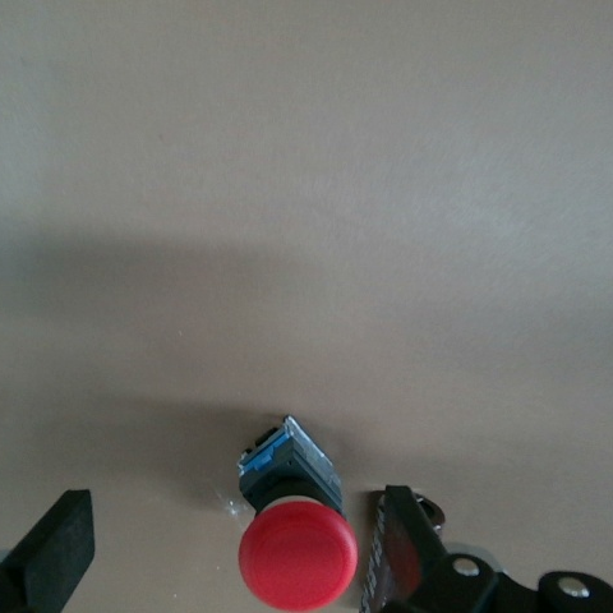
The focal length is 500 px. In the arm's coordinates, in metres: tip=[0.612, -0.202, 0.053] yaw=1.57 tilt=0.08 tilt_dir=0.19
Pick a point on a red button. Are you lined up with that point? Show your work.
Red button: pixel (296, 551)
Where the gripper would land: (247, 423)
Gap right in the picture ≈ 0.017 m
Gap up in the picture ≈ -0.011 m
Picture right, in the arm's axes = (cos(yaw), sin(yaw)) = (cos(1.57), sin(1.57)) = (0.001, 1.000)
Picture up, in the arm's axes = (-sin(yaw), cos(yaw)) = (-1.000, 0.001)
Move = gap right × picture right + gap up × picture up = 0.017 × (0.001, 1.000) + (-0.011) × (-1.000, 0.001) = (0.011, 0.017) m
New position = tip + move = (0.612, -0.202) + (0.011, 0.017) = (0.623, -0.185) m
Length of the move = √(0.011² + 0.017²) = 0.02025 m
Lined up (within 0.02 m)? 0.02025 ≥ 0.02, so no
